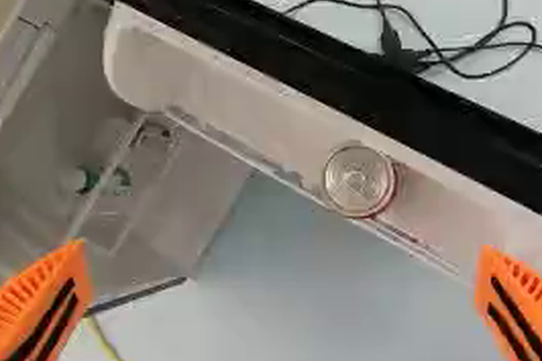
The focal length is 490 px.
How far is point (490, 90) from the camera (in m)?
1.030
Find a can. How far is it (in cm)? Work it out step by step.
Pixel: (359, 178)
Edges: (322, 181), (396, 181)
Size in the image = 396 − 322 = 74 px
Physical size ≈ 5.2 cm
Depth = focal length × physical size / size in the image = 490 × 5.2 / 74 = 34.4 cm
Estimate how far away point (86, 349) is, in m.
1.162
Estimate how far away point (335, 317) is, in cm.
103.8
